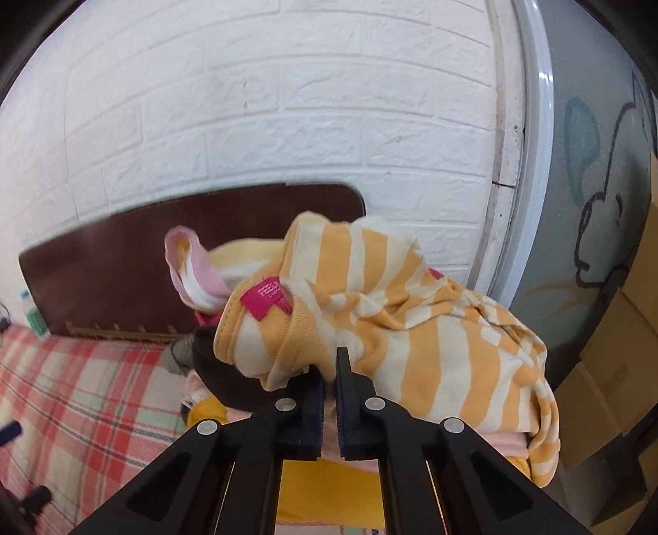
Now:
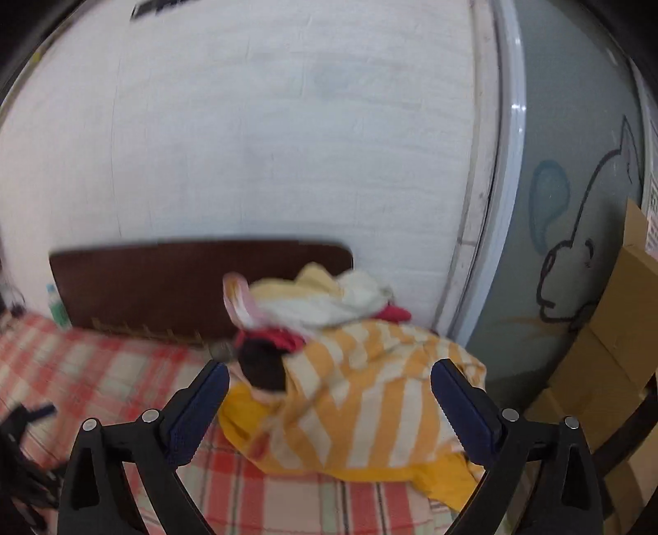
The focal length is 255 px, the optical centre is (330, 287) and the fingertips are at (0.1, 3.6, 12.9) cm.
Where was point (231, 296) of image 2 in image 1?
[179, 264]
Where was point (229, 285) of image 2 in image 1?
[178, 248]
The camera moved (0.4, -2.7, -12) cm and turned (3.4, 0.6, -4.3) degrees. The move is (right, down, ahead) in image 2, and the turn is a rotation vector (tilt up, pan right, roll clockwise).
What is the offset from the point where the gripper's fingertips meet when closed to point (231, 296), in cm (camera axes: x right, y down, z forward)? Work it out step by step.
Same point in image 1: (179, 264)
Lens distortion: too large to triangulate
Depth ≈ 27.3 cm
Right of the camera ≈ -11.2 cm
Down from the camera ≈ 1.1 cm
Offset = (right, down, depth) - fingertips = (-11.2, 1.1, 27.3) - (0.1, 3.6, 12.9) = (-11.3, -2.5, 14.4) cm
Is that point where the fingertips would close? no
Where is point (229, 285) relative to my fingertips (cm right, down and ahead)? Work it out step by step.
Same point in image 1: (178, 248)
Lens distortion: too large to triangulate
Depth ≈ 27.9 cm
Right of the camera ≈ -11.7 cm
Down from the camera ≈ -0.2 cm
Offset = (right, down, depth) - fingertips = (-11.7, -0.2, 27.9) - (0.1, 3.6, 12.9) = (-11.8, -3.8, 15.0) cm
Is that point where the fingertips would close? no
